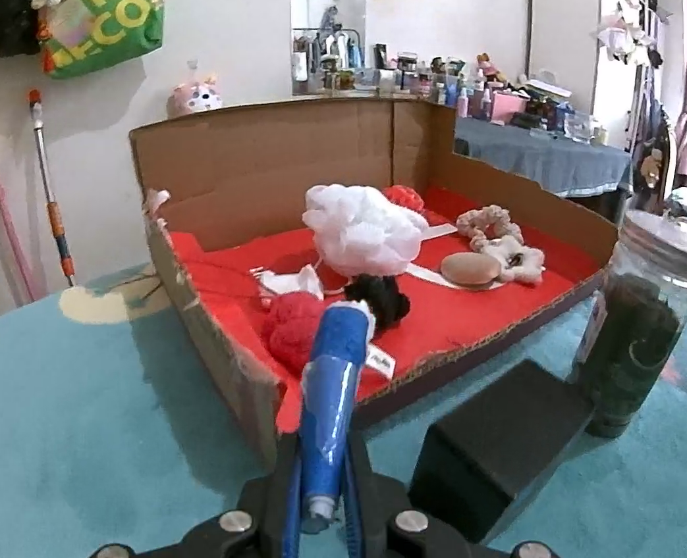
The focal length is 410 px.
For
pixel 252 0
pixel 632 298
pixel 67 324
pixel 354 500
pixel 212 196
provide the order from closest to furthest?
pixel 354 500, pixel 632 298, pixel 67 324, pixel 212 196, pixel 252 0

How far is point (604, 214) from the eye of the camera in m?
1.546

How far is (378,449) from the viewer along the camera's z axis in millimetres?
195

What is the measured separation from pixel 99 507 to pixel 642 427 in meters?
0.332

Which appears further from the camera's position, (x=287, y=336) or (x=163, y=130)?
(x=163, y=130)

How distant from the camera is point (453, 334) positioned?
276 mm

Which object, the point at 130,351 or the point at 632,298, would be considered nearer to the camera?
the point at 632,298

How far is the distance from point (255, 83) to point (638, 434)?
1316 mm

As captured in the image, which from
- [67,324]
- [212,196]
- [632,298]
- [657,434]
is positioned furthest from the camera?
[212,196]

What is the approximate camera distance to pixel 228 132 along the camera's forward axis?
346mm

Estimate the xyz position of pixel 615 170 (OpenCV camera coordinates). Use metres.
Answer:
(1.122, -0.497, 1.362)

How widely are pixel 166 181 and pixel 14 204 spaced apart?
996 millimetres

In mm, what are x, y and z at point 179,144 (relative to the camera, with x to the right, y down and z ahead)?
(-141, -123, 323)

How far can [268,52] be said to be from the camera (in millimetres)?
1156

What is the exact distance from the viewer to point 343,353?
12.7 cm

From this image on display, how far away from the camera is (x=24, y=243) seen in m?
0.951

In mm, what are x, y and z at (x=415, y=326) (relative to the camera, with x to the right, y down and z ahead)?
(51, 33, 284)

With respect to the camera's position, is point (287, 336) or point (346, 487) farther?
point (287, 336)

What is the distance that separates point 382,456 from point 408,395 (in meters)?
0.035

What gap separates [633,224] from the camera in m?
0.167

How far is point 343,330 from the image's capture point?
13.1cm

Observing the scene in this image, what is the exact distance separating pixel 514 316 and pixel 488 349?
0.285 ft

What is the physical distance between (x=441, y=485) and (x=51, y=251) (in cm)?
130.2
